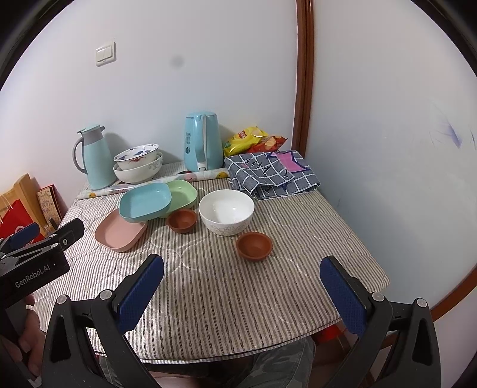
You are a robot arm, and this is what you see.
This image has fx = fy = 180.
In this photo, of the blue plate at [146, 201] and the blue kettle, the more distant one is the blue kettle.
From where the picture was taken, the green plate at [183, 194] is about 0.527 m away.
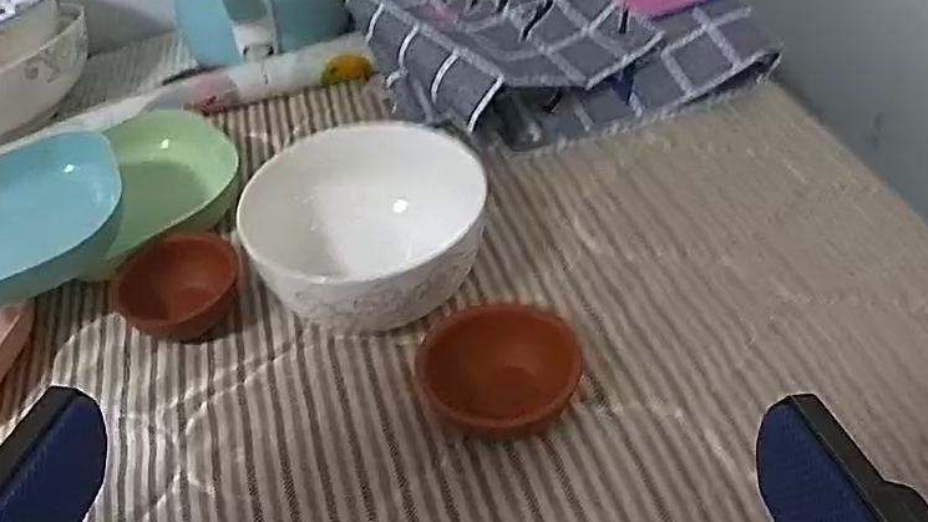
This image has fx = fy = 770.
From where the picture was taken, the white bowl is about 0.410 m away.
